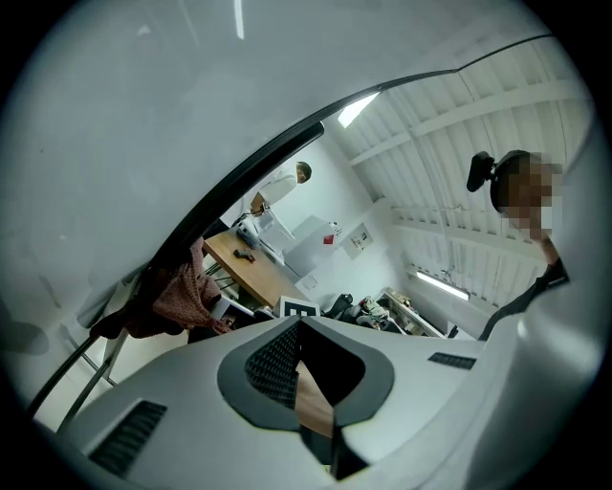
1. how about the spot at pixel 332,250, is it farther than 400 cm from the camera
no
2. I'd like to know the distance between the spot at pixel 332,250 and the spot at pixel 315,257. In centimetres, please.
28.5
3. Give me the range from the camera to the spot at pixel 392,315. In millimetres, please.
3146
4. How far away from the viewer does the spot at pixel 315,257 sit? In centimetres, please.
209.8
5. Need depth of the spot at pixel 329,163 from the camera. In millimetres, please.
2396
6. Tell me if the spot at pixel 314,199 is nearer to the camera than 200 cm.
no
